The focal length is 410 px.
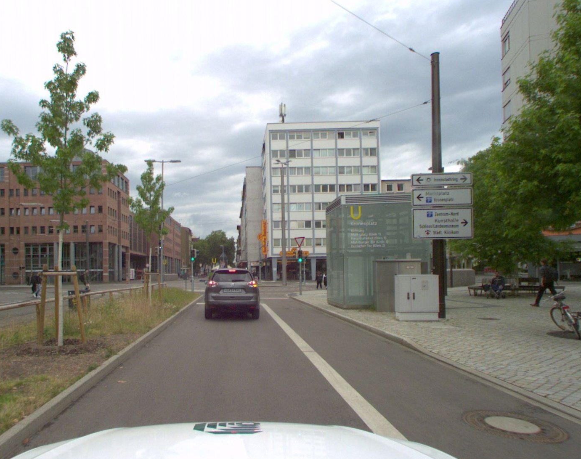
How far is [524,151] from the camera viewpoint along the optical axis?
33.5 feet

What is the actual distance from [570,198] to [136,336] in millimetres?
9602

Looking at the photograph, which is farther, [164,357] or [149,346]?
[149,346]

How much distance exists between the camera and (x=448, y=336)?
31.3ft

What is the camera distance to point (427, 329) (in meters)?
10.5

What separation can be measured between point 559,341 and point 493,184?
3910 mm

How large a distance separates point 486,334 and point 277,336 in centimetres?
462

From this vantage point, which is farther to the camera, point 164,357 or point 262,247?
point 262,247

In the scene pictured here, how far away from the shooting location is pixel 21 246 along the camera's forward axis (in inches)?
2394

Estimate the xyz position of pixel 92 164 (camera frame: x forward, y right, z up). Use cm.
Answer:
(729, -376, 122)

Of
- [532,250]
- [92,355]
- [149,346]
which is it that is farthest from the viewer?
[532,250]

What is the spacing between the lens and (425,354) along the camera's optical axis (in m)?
7.98

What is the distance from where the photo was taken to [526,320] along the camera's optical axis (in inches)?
520

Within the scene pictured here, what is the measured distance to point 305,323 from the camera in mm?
12464

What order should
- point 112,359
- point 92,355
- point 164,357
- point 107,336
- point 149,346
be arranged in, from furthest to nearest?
point 107,336 > point 149,346 > point 164,357 > point 92,355 > point 112,359

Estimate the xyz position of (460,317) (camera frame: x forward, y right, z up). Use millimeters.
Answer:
(14058, 5306, -2830)

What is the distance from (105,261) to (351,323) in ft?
195

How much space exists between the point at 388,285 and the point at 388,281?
1.93 feet

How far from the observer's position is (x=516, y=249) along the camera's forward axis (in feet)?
70.4

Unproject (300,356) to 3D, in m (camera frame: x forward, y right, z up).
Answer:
(7.35, 0.13, -2.29)

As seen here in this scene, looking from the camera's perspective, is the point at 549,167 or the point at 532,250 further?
the point at 532,250

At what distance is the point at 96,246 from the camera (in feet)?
215

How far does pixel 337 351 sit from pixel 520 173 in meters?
5.96
